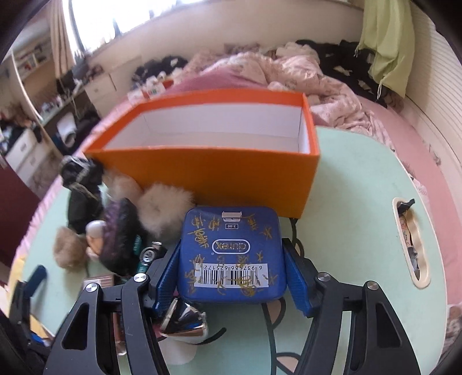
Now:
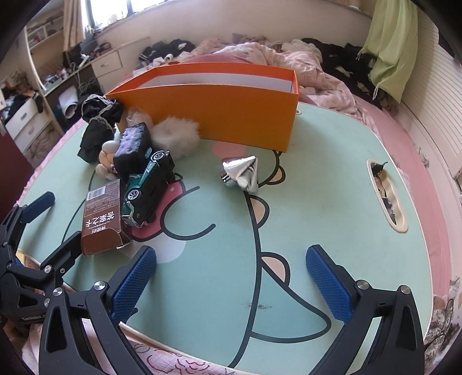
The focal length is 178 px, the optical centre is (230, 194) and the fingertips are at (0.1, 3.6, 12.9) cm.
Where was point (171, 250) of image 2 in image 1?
[182, 355]
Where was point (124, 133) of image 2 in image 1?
[106, 215]
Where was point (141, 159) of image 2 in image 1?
[129, 259]
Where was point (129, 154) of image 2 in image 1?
[114, 257]
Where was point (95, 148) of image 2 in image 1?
[81, 221]
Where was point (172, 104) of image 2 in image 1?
[157, 166]
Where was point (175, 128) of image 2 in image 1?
[164, 203]
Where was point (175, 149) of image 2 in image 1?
[168, 235]
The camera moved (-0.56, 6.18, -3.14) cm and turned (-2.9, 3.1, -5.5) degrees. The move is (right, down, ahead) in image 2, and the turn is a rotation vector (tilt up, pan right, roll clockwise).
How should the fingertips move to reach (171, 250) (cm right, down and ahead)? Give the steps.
Match in image 1: (182, 355)
Lens distortion: too large to triangulate
Depth by eye ~ 11.5 cm
Right of the camera ~ -4.1 cm
Down from the camera ~ 3.9 cm
From the fingertips = (right, down, depth) - fingertips = (-4.1, 3.9, 11.5) - (0.1, 3.6, 12.9) = (-4.2, 0.3, -1.4) cm
Would closing now pinch that exact spot? maybe
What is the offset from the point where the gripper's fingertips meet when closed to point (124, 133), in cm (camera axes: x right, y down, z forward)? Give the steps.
Match in image 1: (106, 215)
Lens distortion: too large to triangulate
Depth by eye ~ 14.6 cm
Right of the camera ~ -10.5 cm
Down from the camera ~ -6.1 cm
From the fingertips = (right, down, depth) - fingertips = (-10.5, -6.1, 14.6) - (0.1, 3.6, 12.9) = (-10.6, -9.7, 1.7) cm
Would closing now pinch that exact spot? no
